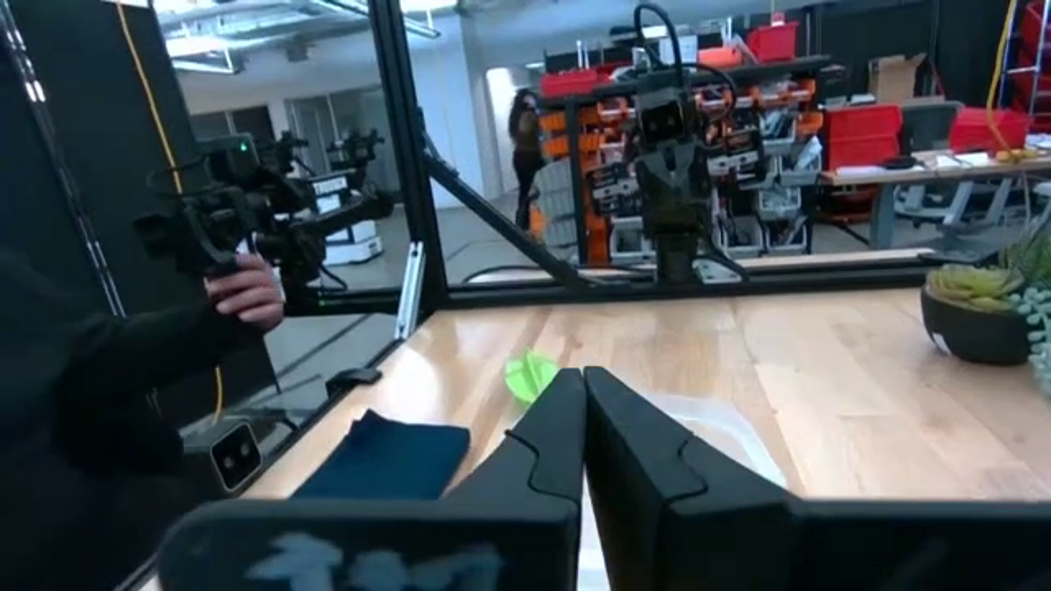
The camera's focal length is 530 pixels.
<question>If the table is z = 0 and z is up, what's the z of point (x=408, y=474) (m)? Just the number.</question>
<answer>0.017</answer>
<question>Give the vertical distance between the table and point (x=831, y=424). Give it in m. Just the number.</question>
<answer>0.000</answer>
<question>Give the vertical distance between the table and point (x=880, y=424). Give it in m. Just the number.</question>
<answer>0.000</answer>
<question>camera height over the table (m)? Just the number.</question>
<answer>0.261</answer>
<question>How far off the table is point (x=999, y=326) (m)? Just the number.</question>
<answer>0.042</answer>
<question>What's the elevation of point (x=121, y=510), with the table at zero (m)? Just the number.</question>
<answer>0.018</answer>
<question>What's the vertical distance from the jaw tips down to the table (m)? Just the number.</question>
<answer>0.206</answer>
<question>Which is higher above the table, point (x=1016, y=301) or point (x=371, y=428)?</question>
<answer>point (x=1016, y=301)</answer>
